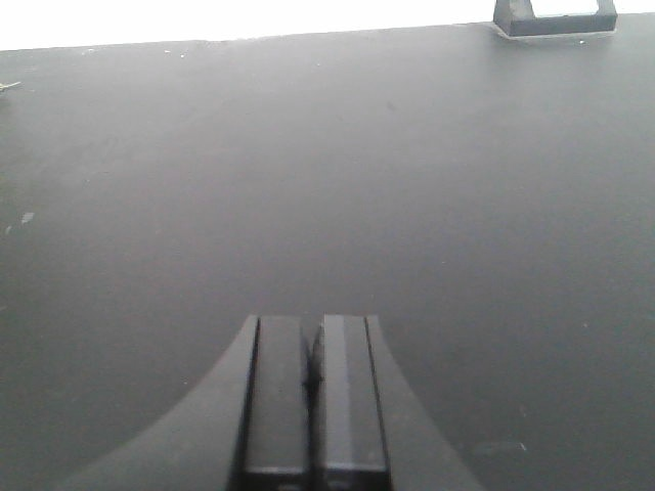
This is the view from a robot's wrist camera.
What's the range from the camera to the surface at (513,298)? 0.301 m
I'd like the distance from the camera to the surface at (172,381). 0.277 m
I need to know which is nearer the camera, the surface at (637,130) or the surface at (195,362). The surface at (195,362)
